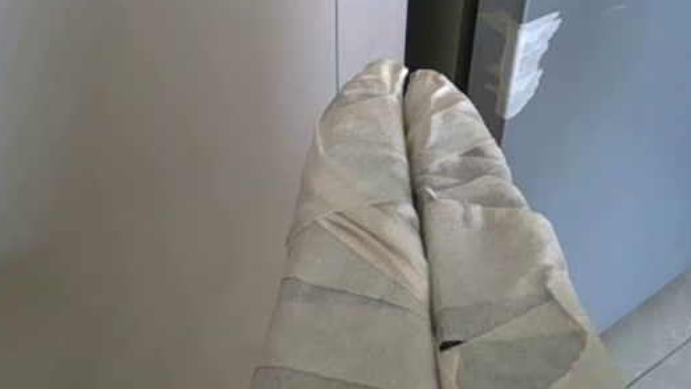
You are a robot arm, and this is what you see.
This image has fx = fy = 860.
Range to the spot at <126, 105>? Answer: about 53.6 centimeters
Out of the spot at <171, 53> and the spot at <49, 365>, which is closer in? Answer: the spot at <171, 53>
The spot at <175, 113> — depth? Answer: about 56.7 centimeters
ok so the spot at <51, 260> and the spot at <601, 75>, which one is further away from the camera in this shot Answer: the spot at <601, 75>
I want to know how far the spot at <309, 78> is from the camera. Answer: about 63.4 centimeters
